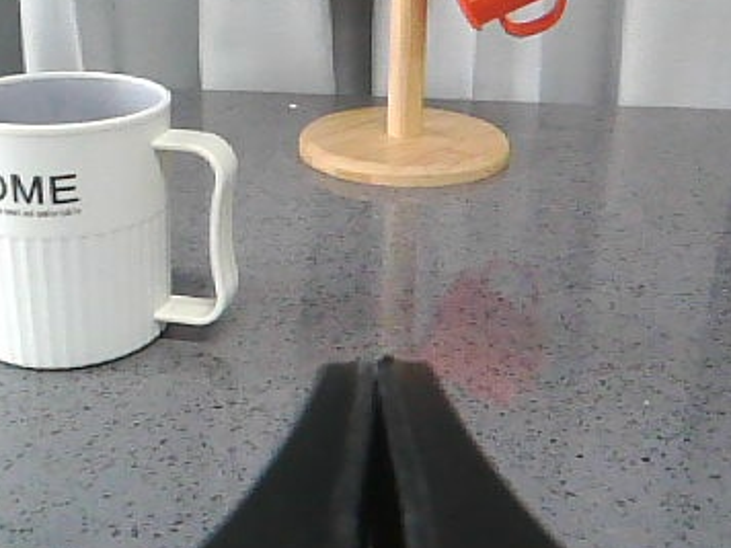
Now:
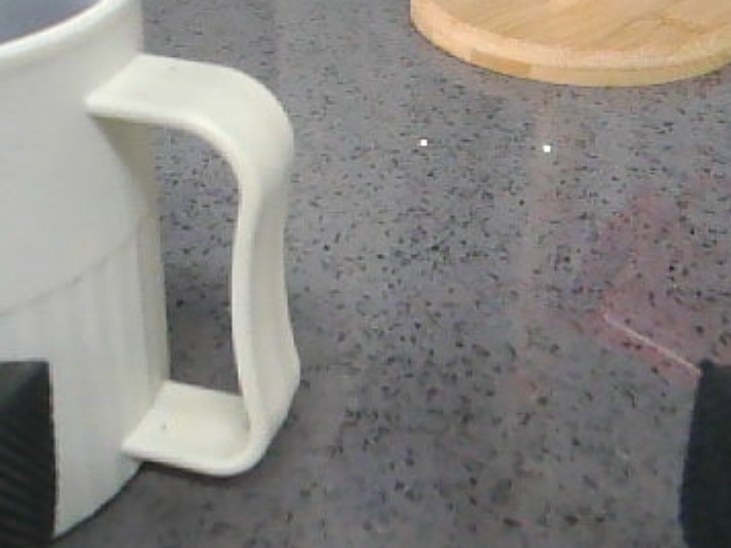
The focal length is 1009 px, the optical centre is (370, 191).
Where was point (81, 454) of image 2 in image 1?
[137, 312]
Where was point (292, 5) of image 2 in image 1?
hidden
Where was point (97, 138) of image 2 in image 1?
[155, 159]
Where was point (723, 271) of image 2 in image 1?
[462, 263]
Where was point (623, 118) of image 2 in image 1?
[422, 201]
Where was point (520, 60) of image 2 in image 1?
[364, 173]
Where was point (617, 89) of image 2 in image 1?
[421, 188]
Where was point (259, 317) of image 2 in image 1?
[221, 241]
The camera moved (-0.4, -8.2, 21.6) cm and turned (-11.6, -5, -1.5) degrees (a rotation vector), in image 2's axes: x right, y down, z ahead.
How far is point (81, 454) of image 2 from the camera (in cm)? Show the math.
Match in image 1: (137, 312)
Lens distortion: small
Without the rotation = (137, 312) rotated by (11.6, 5, 1.5) degrees = (229, 102)
Disparity in y = 102 - 454 = -352 px
Pixels from centre = 102 - 191 = -89 px
Depth = (focal length * move down - pixels from centre * move ahead) / disparity = (1009 * (-8.2) - (-89) * 21.6) / (-352) = (-8273.8 - (-1922.4)) / (-352) = -6351.4 / (-352) = 18.0 cm
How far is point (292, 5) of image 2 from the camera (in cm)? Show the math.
Match in image 1: hidden, so can't triangulate
Depth ~ 41.4 cm
